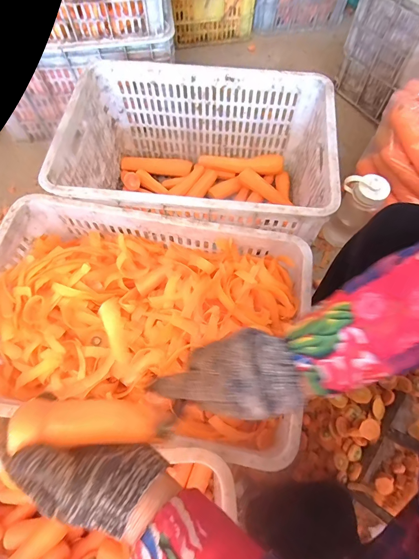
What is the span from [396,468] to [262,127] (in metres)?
0.79

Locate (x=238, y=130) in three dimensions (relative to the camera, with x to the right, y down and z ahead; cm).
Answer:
(7.1, -36.6, 78.2)

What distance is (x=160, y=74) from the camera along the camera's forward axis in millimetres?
676

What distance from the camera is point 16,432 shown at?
256mm

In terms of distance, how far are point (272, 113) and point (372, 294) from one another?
60.6 cm

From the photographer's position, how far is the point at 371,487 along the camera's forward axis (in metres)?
0.62

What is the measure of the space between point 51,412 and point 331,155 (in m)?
0.57

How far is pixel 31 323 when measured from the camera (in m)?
0.51

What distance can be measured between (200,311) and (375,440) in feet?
1.49

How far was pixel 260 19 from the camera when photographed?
114.8 cm

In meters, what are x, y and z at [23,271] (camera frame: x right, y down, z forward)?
(-0.318, -0.013, 0.544)

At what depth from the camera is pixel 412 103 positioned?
24.54 inches

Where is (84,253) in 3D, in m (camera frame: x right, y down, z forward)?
(-0.217, -0.045, 0.553)

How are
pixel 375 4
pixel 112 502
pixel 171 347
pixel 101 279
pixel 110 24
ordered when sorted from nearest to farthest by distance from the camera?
1. pixel 112 502
2. pixel 171 347
3. pixel 101 279
4. pixel 110 24
5. pixel 375 4

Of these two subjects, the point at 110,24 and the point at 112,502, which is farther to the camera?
the point at 110,24

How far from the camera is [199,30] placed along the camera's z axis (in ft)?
3.57

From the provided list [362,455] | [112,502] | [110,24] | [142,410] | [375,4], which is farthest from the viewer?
[375,4]

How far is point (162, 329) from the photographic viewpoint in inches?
19.58

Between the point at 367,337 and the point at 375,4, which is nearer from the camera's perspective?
the point at 367,337

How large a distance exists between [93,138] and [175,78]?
0.22 meters

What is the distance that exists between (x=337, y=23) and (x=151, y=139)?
87.7 cm

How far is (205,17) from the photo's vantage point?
104.9 cm

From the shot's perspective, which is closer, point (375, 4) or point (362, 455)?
point (362, 455)
